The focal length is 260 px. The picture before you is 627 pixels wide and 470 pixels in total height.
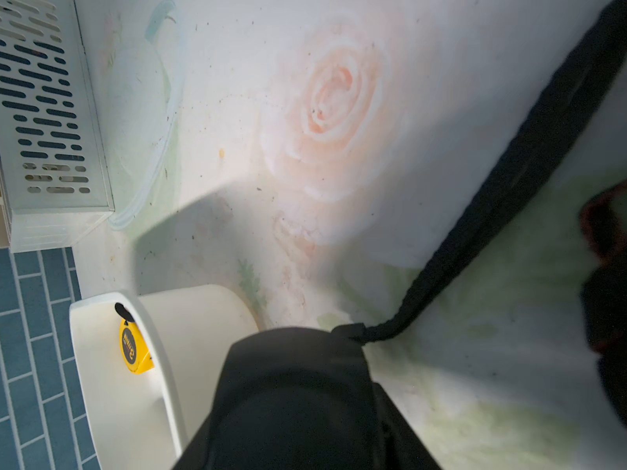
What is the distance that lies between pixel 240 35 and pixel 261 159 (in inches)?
2.71

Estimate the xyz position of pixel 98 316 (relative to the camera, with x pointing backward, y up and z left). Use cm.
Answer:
(-25.2, -7.8, 22.1)

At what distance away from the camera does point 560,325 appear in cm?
8.4

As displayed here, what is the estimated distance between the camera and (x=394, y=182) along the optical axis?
11.0cm

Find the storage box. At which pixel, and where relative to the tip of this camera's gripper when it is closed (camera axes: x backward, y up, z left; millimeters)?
[200,317], offset (-46, 11, 56)

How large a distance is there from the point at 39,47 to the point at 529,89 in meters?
0.46

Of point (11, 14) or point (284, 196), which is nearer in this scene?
point (284, 196)

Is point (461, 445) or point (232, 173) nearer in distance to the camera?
point (461, 445)

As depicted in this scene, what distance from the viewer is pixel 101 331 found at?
259 millimetres

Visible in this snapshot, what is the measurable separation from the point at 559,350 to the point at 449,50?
9.7 cm

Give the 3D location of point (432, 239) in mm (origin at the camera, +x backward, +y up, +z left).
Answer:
(-104, -2, -44)

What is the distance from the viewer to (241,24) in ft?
0.51

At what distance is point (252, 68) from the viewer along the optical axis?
0.15 metres

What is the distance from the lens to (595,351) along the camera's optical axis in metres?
0.07

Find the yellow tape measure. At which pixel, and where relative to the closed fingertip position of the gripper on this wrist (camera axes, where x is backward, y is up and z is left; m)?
(133, 349), offset (-0.162, -0.057, 0.180)

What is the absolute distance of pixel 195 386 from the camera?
0.381 ft

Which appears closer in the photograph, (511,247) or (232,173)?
(511,247)

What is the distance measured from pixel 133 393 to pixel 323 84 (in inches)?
13.09

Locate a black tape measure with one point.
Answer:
(294, 391)

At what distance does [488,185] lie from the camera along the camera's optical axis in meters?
0.09
